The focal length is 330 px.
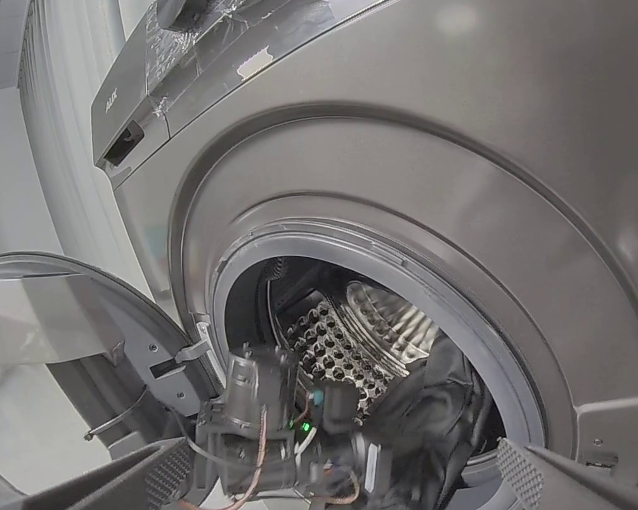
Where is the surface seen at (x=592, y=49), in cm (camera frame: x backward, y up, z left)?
(-8.0, 7.2, -9.1)

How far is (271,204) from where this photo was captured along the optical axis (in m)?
0.22

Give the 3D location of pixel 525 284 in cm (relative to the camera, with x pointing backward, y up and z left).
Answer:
(-13.2, -1.2, -9.3)

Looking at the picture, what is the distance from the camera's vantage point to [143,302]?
343 millimetres

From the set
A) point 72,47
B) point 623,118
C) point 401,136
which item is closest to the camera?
point 623,118

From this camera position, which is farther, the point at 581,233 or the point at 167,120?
the point at 167,120

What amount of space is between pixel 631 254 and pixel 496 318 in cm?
7.0

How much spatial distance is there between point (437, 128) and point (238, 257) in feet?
0.59

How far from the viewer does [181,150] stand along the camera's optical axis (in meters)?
0.25

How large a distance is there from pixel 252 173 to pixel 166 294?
241 mm

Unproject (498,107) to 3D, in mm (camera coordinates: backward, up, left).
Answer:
(-109, 57, -67)

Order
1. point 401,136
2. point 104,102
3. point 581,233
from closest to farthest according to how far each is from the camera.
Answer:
1. point 581,233
2. point 401,136
3. point 104,102

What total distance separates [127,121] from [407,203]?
0.899 feet

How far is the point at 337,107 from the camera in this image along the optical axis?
0.502 ft

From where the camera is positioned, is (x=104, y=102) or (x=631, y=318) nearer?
(x=631, y=318)

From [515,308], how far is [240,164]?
190 mm

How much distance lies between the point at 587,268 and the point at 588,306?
0.060 ft

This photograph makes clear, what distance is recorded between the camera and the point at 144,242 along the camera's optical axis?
0.37 metres

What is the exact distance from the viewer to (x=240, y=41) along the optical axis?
6.57 inches

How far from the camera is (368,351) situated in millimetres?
602

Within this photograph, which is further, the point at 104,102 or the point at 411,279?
the point at 104,102

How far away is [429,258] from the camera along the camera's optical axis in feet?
0.53

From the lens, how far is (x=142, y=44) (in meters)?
0.24
